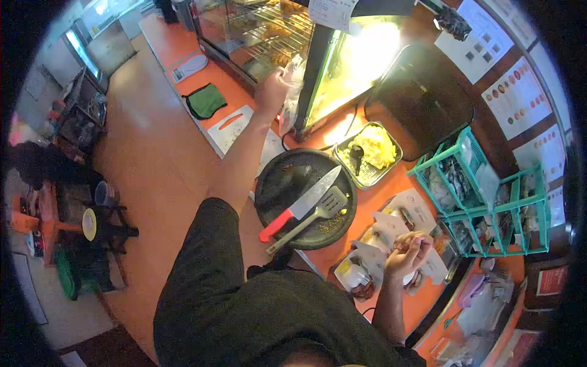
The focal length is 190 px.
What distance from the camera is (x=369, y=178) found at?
708mm

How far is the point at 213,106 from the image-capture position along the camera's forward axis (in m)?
0.714

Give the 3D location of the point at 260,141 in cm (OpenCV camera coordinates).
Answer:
(-6.7, -9.8, 38.9)

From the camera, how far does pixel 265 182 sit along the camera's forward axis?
0.605 m

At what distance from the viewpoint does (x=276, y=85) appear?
1.222 feet

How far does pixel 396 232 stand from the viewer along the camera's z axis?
54.9cm

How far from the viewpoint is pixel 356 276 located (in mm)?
579

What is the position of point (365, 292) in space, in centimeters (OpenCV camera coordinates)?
(26.8, 38.3, 56.9)

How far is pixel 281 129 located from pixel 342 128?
377 mm

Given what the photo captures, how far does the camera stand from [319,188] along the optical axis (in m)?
0.624

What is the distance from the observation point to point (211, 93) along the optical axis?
0.734 metres

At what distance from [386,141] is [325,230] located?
47.8 cm

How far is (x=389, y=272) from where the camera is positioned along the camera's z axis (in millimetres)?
325

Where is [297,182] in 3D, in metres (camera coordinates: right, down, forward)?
(0.018, -0.016, 0.604)
